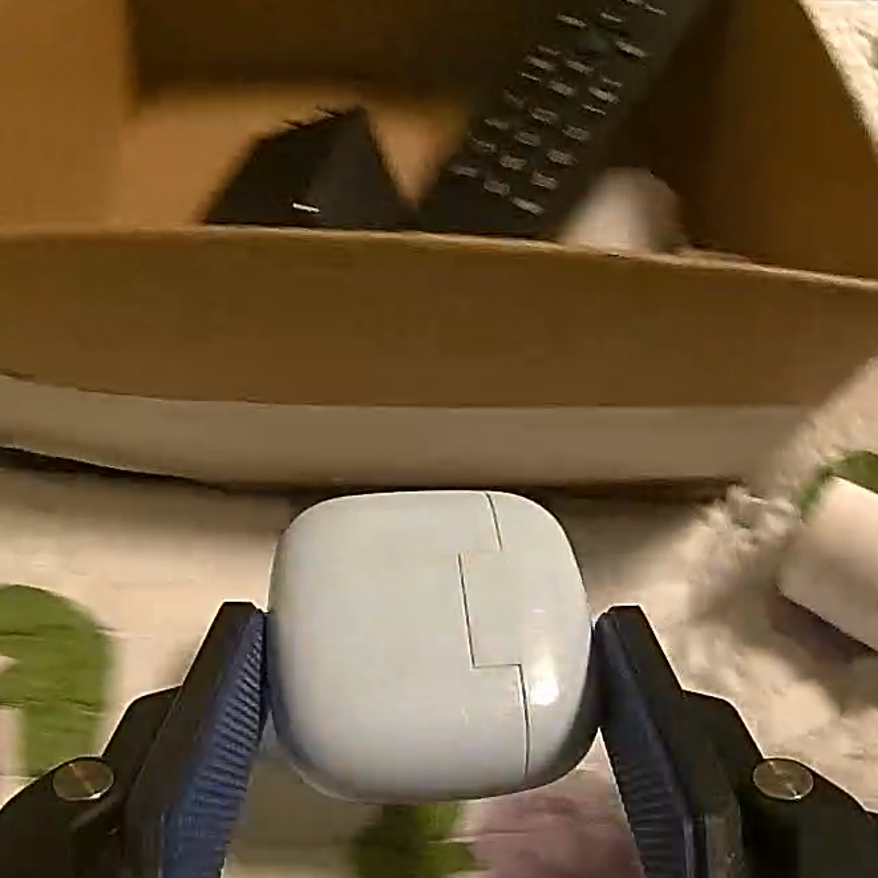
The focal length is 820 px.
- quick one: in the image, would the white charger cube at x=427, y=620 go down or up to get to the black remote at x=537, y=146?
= up
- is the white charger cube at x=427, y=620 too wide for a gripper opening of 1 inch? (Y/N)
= Y
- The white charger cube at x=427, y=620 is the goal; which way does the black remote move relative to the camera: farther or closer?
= closer
